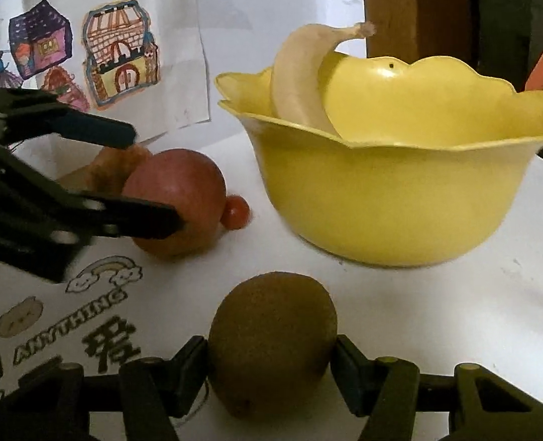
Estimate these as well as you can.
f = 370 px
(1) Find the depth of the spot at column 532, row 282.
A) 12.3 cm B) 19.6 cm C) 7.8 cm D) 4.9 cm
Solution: B
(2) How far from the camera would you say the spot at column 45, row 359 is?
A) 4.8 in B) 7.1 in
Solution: B
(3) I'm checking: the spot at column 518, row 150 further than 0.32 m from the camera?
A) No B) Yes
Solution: A
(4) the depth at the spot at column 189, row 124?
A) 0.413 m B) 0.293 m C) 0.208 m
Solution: A
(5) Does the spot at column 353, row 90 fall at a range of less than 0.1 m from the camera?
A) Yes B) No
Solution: B
